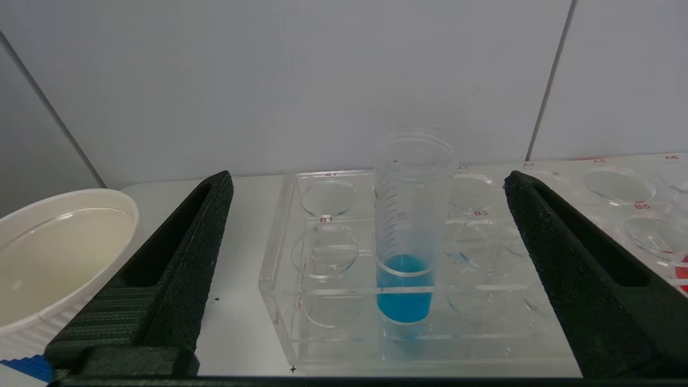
Who's closer to the camera, the surface at (489, 243) or the surface at (161, 118)? The surface at (489, 243).
Depth reading at the surface at (411, 38) (inches)? Maybe 10.1 inches.
Tell me if the surface at (234, 267) is beyond 20 inches from the camera. Return a boolean. False
what is distance between the surface at (355, 327) and the surface at (161, 118)
Report lengths in inches. roughly 9.8 inches
Tell me if the surface at (638, 78) is beyond 5 inches from the camera. Return a boolean. True
